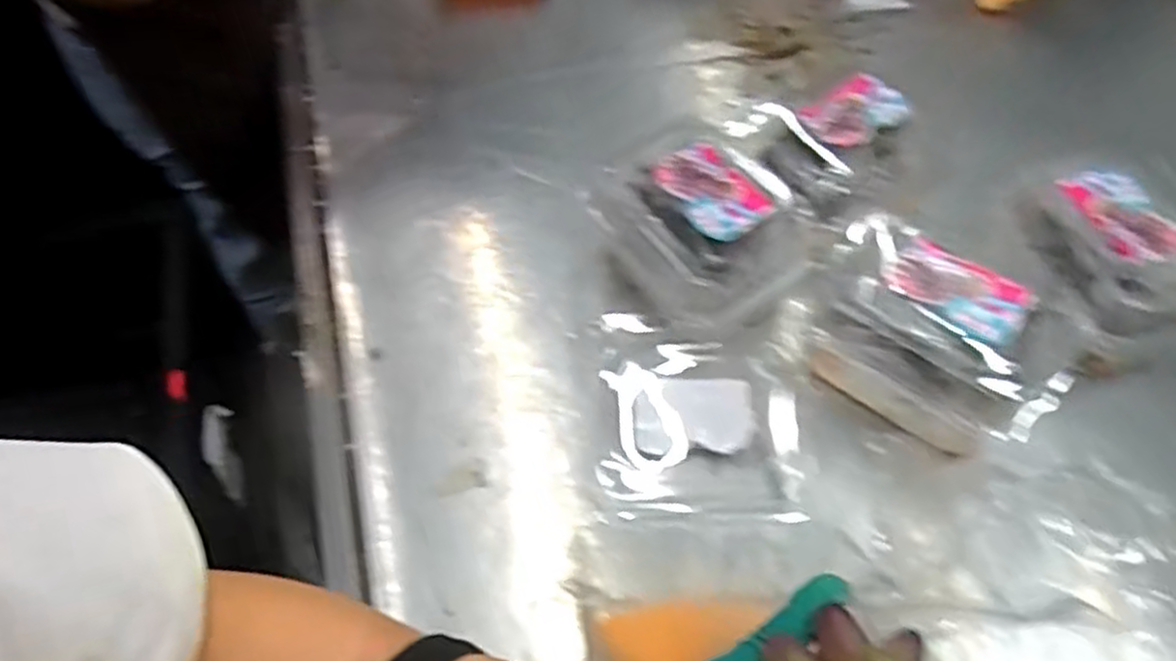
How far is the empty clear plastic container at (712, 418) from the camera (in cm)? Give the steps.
Endpoints: (592, 429), (797, 429)
Physical span ≈ 15.6 cm
Apparent span = 797 − 592 = 205 px
Focal length ≈ 770 px
Distance = focal length × physical span ÷ apparent span = 770 × 15.6 ÷ 205 = 58.6 cm
